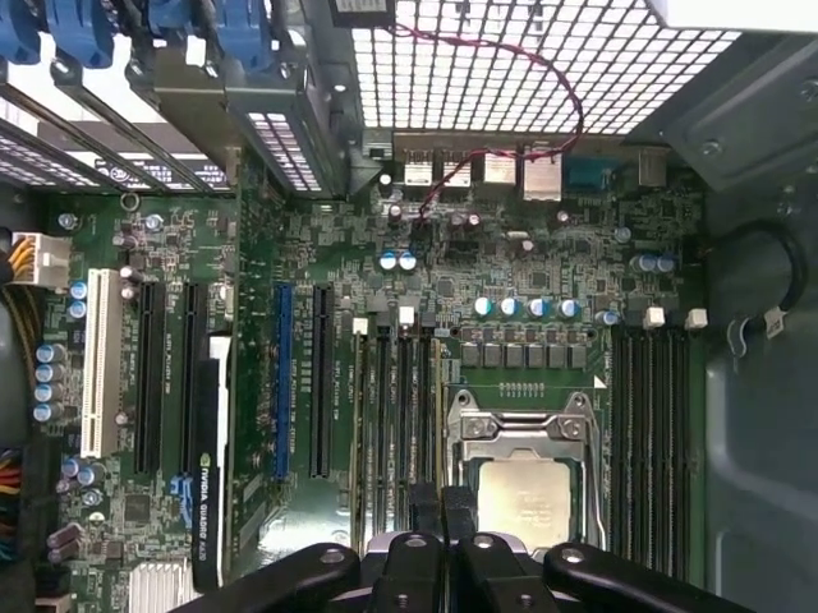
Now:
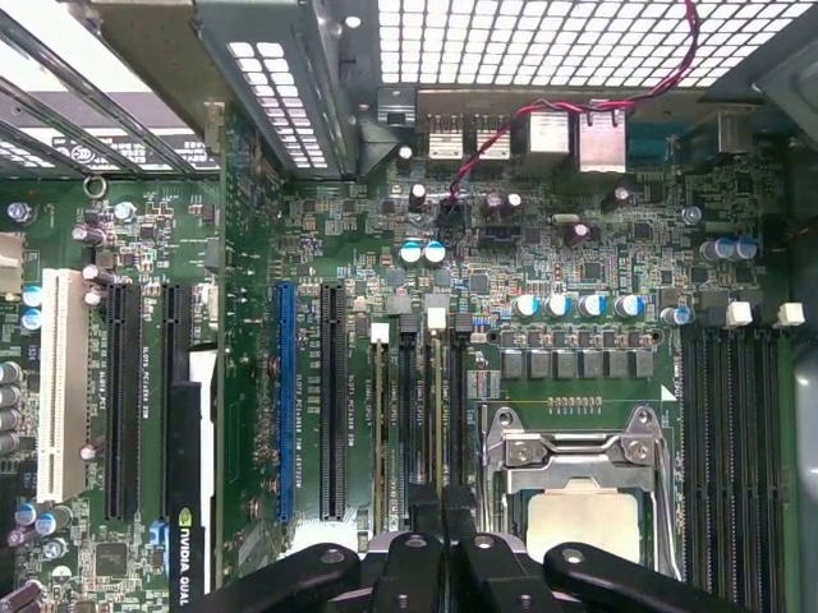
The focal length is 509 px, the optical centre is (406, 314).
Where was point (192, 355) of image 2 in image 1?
[211, 339]
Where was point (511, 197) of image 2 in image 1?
[472, 217]
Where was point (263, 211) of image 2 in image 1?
[269, 227]
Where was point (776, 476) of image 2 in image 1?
[686, 451]
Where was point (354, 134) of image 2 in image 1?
[344, 164]
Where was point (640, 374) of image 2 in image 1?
[575, 365]
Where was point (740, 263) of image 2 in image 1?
[662, 275]
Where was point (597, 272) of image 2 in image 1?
[543, 280]
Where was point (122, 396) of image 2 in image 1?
[149, 374]
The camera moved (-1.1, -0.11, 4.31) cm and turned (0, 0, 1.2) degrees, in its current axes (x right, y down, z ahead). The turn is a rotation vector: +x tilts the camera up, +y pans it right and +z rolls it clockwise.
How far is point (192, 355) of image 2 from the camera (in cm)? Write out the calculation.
In image 1: (211, 339)
Lens distortion: small
With the camera's turn undone = (211, 339) rotated by (0, 0, -1.2) degrees = (212, 343)
Parallax in x = 212 − 192 = 20 px
Pixels from centre = 212 − 406 = -194 px
Depth = (focal length × move right − pixels from centre × move ahead) ÷ parallax = (509 × (-1.1) − (-194) × 4.31) ÷ 20 = (-559.9 − (-836.14)) ÷ 20 = 276.24 ÷ 20 = 13.8 cm
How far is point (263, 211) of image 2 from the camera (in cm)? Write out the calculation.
In image 1: (269, 227)
Lens distortion: small
With the camera's turn undone = (269, 227) rotated by (0, 0, -1.2) degrees = (267, 230)
Parallax in y = 230 − 211 = 19 px
Pixels from centre = 230 − 314 = -84 px
Depth = (focal length × move down − pixels from centre × move ahead) ÷ parallax = (509 × (-0.11) − (-84) × 4.31) ÷ 19 = (-55.99 − (-362.04)) ÷ 19 = 306.05 ÷ 19 = 16.1 cm
